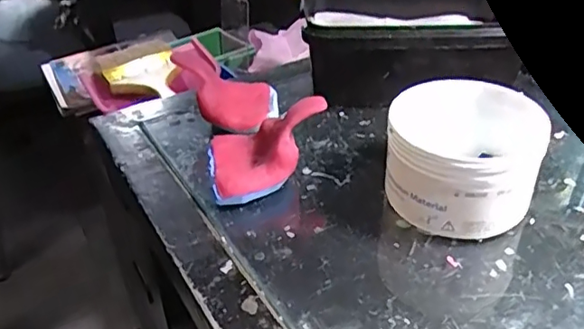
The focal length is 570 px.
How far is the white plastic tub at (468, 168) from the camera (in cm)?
35.3
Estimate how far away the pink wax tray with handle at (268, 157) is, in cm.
38.1
